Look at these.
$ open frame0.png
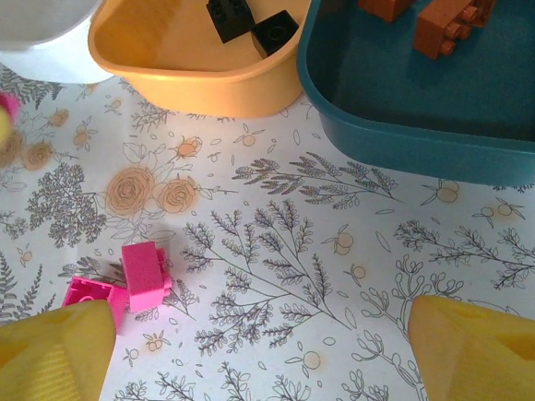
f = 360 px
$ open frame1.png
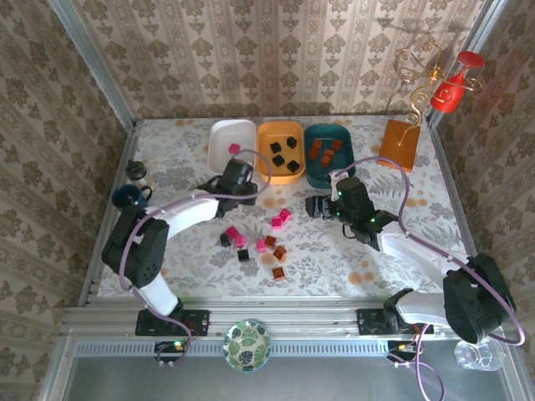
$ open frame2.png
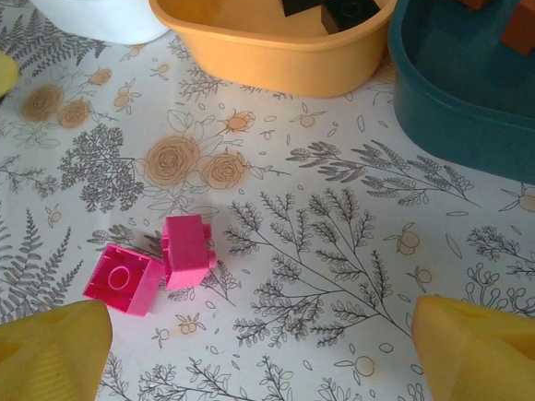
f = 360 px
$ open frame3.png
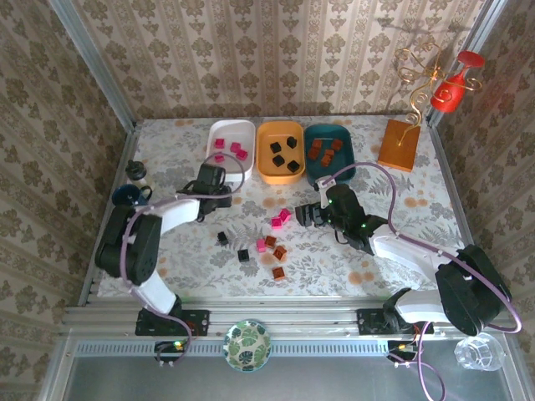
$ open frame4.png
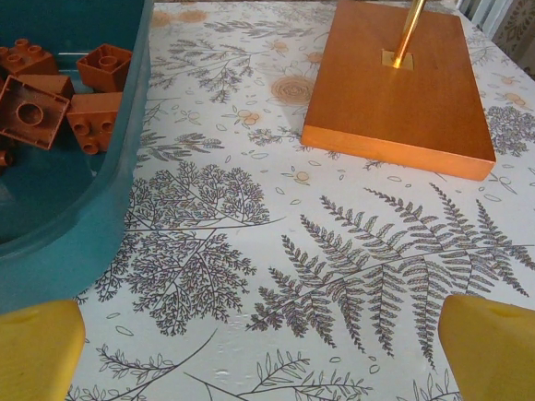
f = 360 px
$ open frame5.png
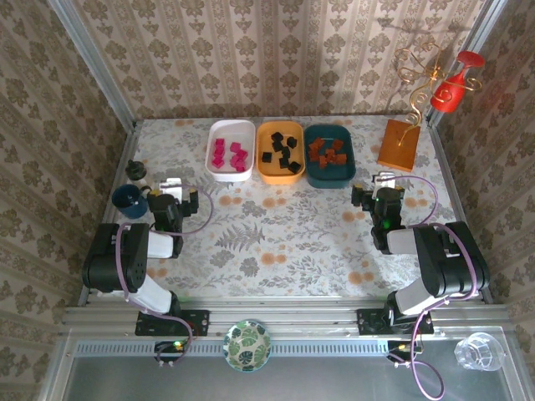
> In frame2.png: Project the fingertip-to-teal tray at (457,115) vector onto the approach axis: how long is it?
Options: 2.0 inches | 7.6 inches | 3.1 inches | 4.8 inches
3.1 inches
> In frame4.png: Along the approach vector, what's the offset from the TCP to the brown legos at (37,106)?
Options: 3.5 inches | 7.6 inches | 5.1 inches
5.1 inches
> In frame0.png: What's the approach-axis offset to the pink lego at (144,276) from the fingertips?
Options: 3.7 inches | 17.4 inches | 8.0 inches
3.7 inches
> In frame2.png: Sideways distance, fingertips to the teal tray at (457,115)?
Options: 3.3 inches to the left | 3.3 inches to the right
3.3 inches to the right
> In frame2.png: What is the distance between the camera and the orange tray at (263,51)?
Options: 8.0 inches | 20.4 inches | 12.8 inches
8.0 inches
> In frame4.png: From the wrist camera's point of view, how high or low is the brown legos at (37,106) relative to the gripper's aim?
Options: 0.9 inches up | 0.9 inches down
0.9 inches up
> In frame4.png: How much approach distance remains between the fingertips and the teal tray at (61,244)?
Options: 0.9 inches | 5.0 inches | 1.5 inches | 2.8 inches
1.5 inches
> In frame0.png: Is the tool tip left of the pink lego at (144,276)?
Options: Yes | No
No
